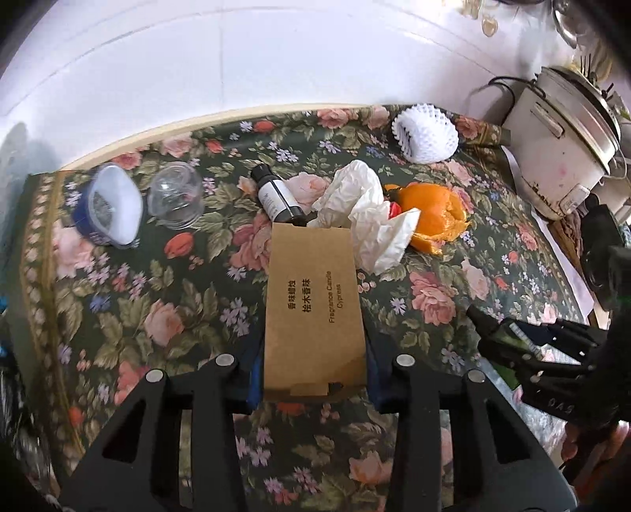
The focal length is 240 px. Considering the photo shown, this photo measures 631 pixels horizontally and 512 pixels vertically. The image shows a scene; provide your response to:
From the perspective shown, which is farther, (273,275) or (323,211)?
(323,211)

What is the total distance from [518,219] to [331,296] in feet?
1.31

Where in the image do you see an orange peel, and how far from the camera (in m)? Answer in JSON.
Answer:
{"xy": [434, 217], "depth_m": 0.188}

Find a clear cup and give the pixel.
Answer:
[176,197]

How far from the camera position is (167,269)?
0.17 m

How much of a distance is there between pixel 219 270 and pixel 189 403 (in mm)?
131

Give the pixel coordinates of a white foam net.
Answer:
[426,134]

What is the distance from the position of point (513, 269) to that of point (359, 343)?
0.28 m

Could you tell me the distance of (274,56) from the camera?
0.626 feet

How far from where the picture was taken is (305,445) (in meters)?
0.13

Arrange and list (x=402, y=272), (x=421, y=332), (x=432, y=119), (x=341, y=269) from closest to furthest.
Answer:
(x=341, y=269)
(x=421, y=332)
(x=402, y=272)
(x=432, y=119)

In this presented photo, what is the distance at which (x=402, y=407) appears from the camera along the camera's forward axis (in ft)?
0.20

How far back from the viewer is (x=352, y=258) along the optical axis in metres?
0.10

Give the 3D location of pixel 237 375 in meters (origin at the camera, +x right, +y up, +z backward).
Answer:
(-0.025, -0.040, -0.070)

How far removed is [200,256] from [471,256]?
0.27 metres

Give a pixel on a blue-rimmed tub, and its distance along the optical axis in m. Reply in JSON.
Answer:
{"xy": [109, 211], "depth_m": 0.146}

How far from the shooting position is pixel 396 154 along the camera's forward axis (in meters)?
0.30

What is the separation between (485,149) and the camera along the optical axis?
0.32m

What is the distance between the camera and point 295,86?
0.771 feet

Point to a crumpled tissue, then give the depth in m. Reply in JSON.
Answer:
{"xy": [367, 213], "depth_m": 0.159}

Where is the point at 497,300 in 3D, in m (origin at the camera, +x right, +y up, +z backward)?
(0.201, -0.051, -0.208)

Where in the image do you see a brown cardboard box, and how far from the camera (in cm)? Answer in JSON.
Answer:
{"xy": [314, 311], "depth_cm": 8.7}

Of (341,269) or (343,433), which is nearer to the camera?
(341,269)
